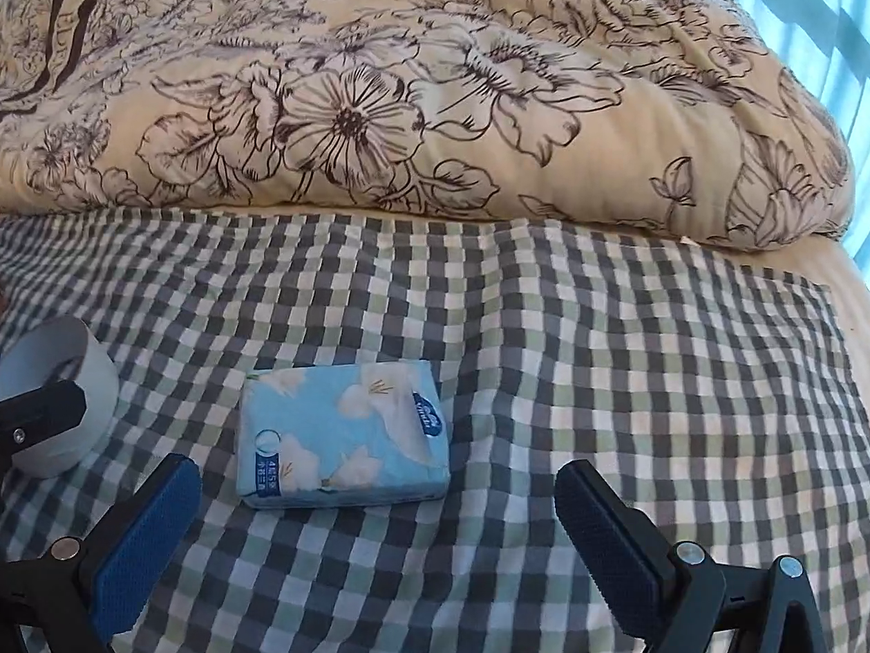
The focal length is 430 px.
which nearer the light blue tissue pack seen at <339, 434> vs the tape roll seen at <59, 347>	The light blue tissue pack
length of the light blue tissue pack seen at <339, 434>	7.3 centimetres
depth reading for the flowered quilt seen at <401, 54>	23.1 centimetres
